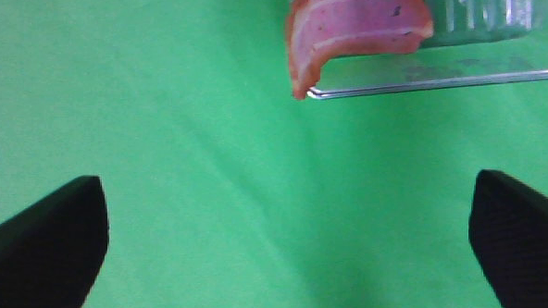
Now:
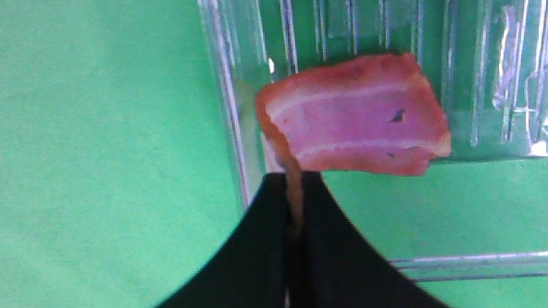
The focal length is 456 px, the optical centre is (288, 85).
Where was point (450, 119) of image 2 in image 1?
[432, 12]
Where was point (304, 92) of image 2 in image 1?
out of view
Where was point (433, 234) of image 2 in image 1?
[427, 107]
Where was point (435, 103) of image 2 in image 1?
[420, 0]
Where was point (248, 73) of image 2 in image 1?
out of view
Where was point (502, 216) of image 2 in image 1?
[475, 91]
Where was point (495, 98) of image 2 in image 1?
out of view
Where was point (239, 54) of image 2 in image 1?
out of view
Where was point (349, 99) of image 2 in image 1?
out of view
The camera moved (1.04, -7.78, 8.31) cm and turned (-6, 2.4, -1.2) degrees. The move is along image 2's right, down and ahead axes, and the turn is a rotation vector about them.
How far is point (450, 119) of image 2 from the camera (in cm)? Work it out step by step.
In image 1: (432, 12)
Lens distortion: small
With the camera's turn undone = (432, 12) rotated by (6, -2.4, 1.2) degrees = (416, -34)
Parallax in y = -34 − 119 = -153 px
Pixels from centre = -34 − 85 = -119 px
Depth = (focal length × move down − pixels from centre × move ahead) / parallax = (456 × (-7.78) − (-119) × 8.31) / (-153) = (-3547.68 − (-988.89)) / (-153) = -2558.79 / (-153) = 16.7 cm
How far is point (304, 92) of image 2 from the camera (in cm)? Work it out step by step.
In image 1: out of view, so can't triangulate
Estimated depth ≈ 16.2 cm
